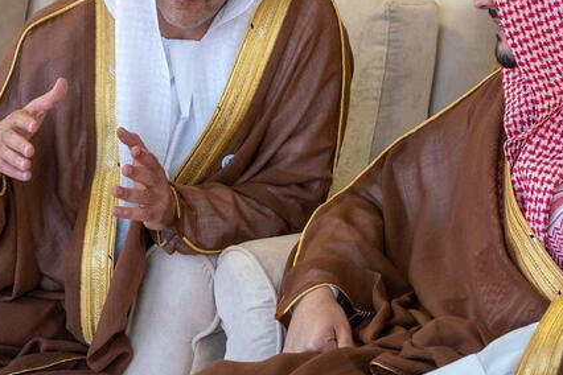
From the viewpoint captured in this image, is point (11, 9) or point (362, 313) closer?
point (362, 313)

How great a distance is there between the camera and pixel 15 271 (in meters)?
2.80

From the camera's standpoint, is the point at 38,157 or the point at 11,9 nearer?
the point at 38,157

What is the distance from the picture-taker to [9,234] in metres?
2.78

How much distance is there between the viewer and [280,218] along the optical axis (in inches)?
111

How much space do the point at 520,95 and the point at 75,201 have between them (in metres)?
0.89

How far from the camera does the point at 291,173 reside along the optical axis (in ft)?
9.43

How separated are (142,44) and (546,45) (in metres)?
0.80

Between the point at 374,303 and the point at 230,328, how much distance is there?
0.26 metres

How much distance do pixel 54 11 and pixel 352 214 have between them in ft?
2.32

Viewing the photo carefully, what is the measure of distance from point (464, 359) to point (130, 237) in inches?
27.9

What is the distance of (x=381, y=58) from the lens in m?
3.14

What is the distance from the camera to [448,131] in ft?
9.00

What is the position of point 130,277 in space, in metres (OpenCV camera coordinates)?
(-0.27, 0.16, 2.69)

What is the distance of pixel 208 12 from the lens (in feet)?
9.30

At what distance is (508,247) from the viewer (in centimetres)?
250

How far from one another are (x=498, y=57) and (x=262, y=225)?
1.83 feet

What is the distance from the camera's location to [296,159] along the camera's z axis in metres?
2.87

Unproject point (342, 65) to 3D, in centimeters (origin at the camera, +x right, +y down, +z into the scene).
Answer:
(12, -24, 292)

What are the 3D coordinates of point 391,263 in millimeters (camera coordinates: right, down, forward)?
(201, 139, 2733)

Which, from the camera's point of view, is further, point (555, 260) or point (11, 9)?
point (11, 9)

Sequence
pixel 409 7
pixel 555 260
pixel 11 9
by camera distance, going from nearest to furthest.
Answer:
1. pixel 555 260
2. pixel 409 7
3. pixel 11 9

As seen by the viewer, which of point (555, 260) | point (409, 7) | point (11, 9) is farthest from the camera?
point (11, 9)
